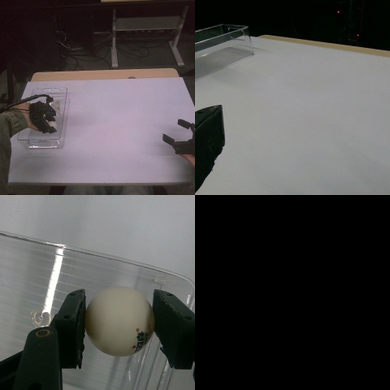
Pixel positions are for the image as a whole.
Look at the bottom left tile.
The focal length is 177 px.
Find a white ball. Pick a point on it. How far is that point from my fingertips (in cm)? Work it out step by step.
Where the fingertips would meet: pixel (118, 304), depth ≈ 11.4 cm
White ball: pixel (118, 320), depth ≈ 7.6 cm
Ahead = object depth − fingertip depth = 7.6 − 11.4 = -3.8 cm
Right of the fingertips ≈ -0.3 cm
Down from the fingertips ≈ 0.5 cm
Distance = √(ahead² + right² + down²) = √((-3.8)² + (-0.3)² + 0.5²) = 3.8 cm
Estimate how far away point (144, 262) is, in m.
0.19
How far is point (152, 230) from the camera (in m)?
0.19
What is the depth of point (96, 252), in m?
0.20
